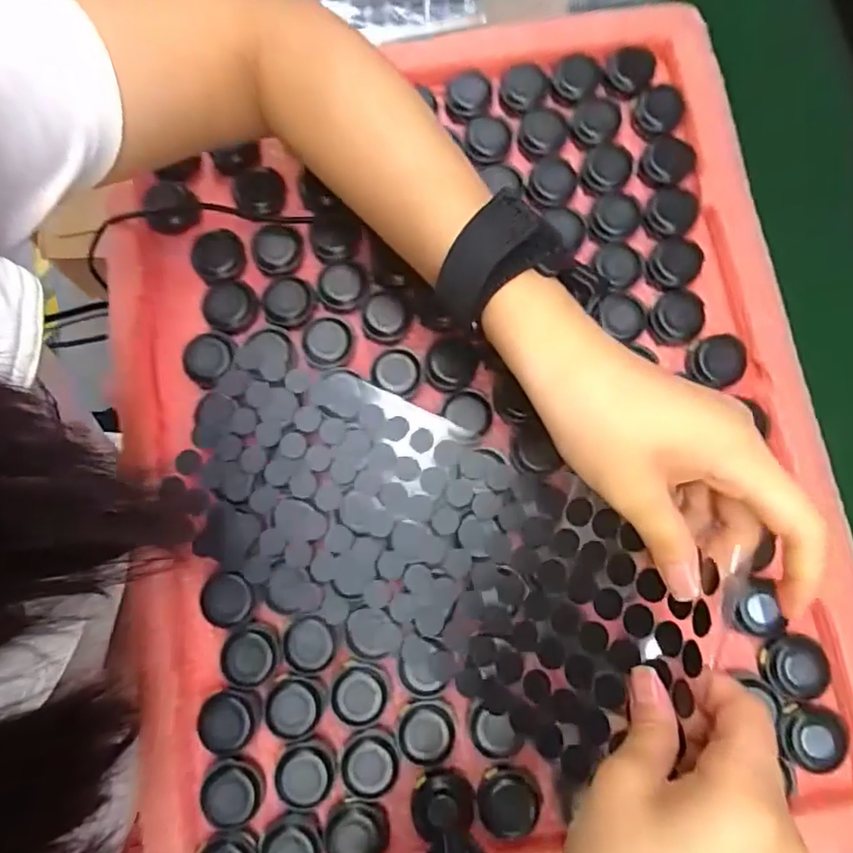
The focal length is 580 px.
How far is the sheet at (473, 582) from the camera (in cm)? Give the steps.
Edge pixels: (200, 607), (709, 611)
Actual span ≈ 24.8 cm
Apparent span = sqrt((709 - 200)^2 + (611 - 607)^2) = 509 px
Depth = focal length * actual span / apparent span = 580 * 24.8 / 509 = 28.3 cm
